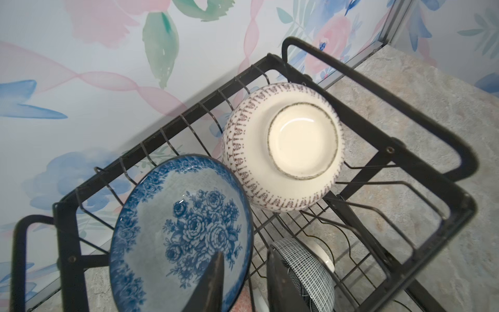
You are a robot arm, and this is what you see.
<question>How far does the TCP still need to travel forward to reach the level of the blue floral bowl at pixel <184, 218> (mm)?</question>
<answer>51 millimeters</answer>
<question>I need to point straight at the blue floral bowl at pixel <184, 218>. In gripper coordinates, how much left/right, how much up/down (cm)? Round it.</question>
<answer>left by 5 centimeters, then down by 2 centimeters</answer>
